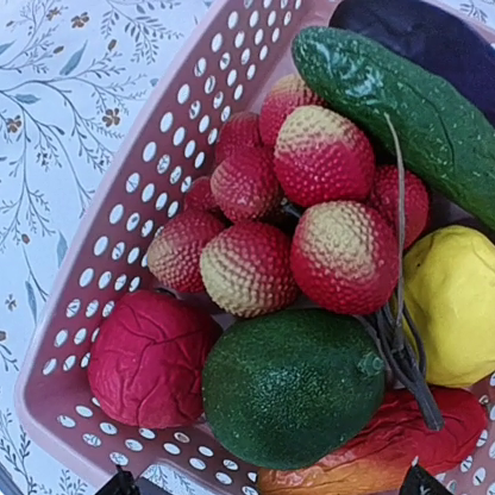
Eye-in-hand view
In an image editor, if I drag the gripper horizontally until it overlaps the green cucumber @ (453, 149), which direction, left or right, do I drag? right
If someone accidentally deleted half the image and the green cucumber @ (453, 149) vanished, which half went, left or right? right
